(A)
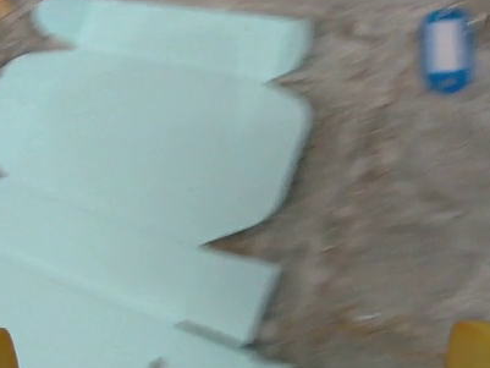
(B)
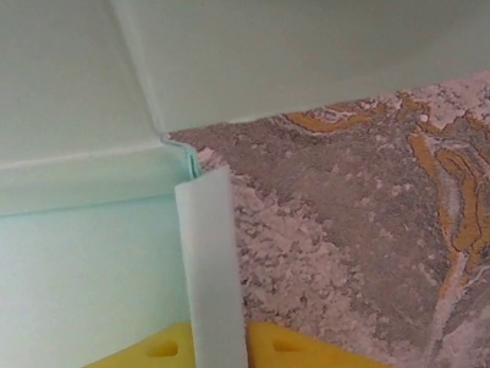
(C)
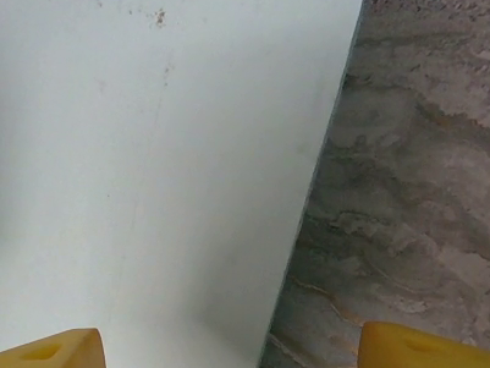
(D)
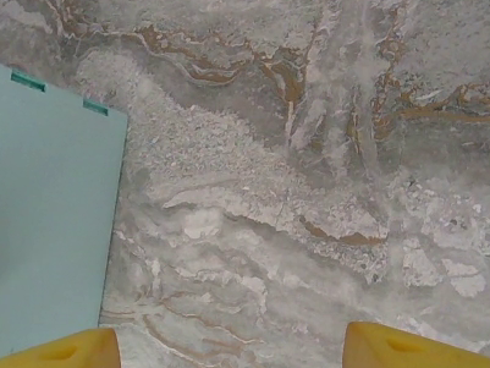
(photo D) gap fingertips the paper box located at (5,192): 16.4 cm
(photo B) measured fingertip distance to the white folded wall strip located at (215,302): 3.5 cm
